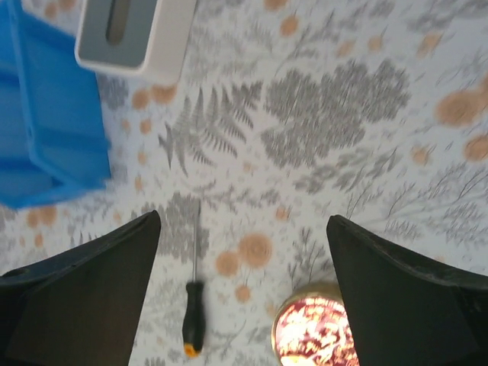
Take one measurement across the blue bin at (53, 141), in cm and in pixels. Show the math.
Actual size: about 23.0 cm
Opposite edges: (54, 28), (54, 202)
Size in pixels = 202 - 28 = 174 px
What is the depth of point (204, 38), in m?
0.37
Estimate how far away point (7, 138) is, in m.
0.43
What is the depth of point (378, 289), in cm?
9.0
